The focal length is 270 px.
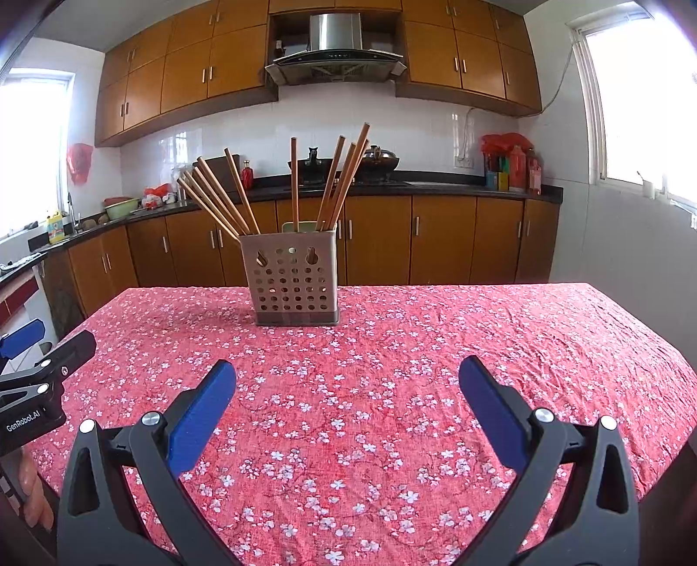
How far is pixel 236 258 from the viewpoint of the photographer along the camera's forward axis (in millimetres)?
1452

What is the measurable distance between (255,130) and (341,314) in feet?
5.98

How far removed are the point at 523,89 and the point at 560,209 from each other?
0.92 meters

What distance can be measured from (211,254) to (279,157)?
0.85 meters

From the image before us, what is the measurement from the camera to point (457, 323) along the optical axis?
374mm

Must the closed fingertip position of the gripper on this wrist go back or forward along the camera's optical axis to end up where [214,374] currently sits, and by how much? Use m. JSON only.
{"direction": "back", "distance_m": 0.035}

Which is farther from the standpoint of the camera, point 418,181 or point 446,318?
point 418,181

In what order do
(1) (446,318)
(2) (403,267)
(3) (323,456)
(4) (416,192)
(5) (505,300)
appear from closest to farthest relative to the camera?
(3) (323,456), (1) (446,318), (5) (505,300), (4) (416,192), (2) (403,267)

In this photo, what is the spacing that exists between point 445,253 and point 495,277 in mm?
424

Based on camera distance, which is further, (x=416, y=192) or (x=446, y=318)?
(x=416, y=192)

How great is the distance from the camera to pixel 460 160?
179.0 centimetres

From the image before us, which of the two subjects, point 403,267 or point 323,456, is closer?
point 323,456

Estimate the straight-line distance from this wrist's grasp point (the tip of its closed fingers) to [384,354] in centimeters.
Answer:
19.9

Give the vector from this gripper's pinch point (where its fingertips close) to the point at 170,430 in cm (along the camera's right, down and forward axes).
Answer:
(-5.5, 0.9, -7.0)

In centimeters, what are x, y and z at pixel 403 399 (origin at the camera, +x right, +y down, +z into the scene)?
(5.5, 11.6, 24.5)

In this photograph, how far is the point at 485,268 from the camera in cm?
154.3

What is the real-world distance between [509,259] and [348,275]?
1.06 meters

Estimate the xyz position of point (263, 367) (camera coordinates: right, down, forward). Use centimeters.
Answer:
(-9.9, 9.9, 29.3)

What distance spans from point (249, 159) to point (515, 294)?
1.89 meters

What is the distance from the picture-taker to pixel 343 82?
1.55m

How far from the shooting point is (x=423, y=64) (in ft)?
3.99

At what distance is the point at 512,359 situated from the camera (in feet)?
0.93

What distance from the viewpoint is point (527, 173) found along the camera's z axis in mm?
1458

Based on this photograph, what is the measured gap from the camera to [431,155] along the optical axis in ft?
5.82

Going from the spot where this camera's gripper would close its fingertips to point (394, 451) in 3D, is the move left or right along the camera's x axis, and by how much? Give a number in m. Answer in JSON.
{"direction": "right", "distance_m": 0.037}

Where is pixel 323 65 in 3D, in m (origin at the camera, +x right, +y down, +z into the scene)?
(-0.146, -1.314, 1.228)

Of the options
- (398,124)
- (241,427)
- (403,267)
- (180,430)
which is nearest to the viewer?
(180,430)
